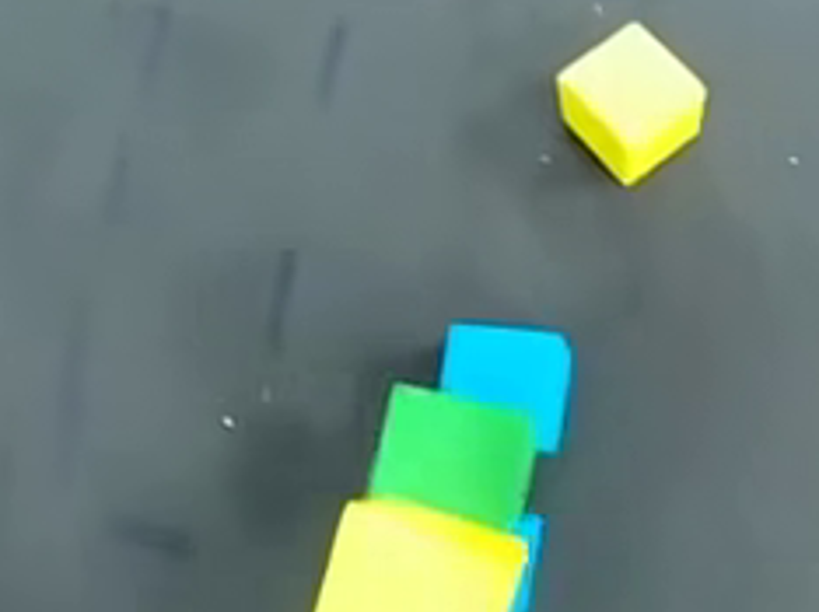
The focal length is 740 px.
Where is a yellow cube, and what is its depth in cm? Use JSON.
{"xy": [631, 96], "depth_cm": 18.4}
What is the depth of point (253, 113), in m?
0.244
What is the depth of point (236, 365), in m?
0.237
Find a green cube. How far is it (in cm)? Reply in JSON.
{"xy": [453, 456], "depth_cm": 15.7}
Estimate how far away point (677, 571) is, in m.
0.201
